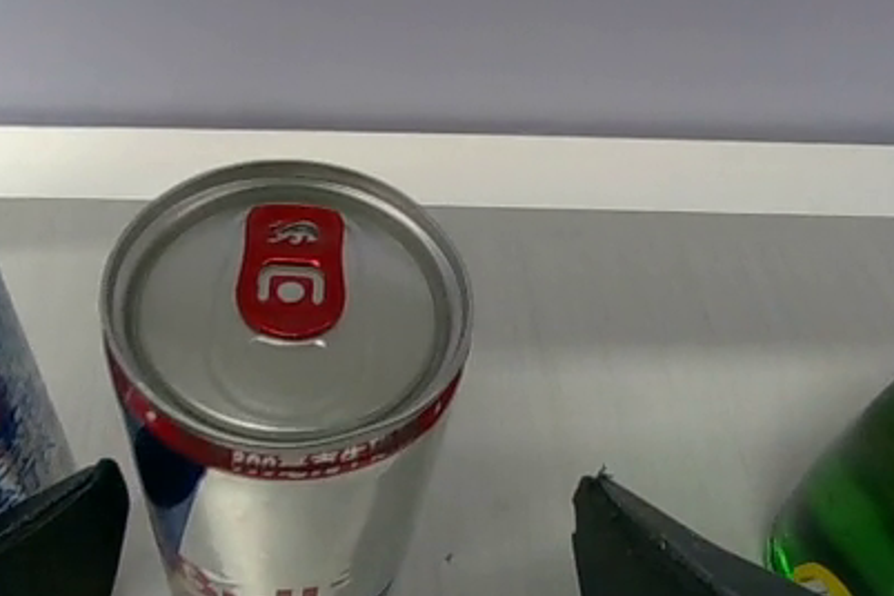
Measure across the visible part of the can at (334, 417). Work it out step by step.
Real size ≈ 4.7 cm
Endpoints: (139, 470), (457, 384)
Size in pixels = √((457 - 139)² + (470 - 384)²) = 329 px
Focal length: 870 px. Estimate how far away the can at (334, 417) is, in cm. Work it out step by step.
Depth = focal length × real size / size in pixels = 870 × 4.7 / 329 = 12.4 cm
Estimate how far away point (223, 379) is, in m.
0.113
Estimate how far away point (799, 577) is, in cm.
23.4
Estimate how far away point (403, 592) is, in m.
0.235
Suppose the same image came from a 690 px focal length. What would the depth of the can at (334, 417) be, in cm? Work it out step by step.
Depth = focal length × real size / size in pixels = 690 × 4.7 / 329 = 9.9 cm
